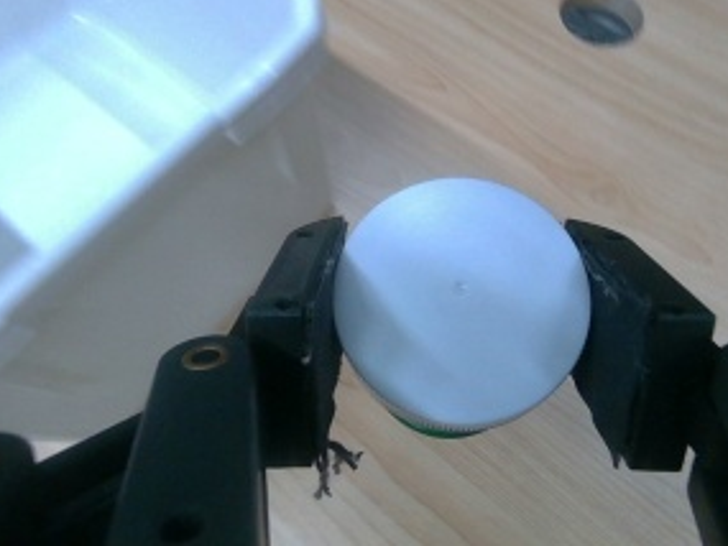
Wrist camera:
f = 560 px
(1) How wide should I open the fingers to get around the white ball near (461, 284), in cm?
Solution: ~4.1 cm
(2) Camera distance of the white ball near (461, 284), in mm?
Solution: ~88 mm
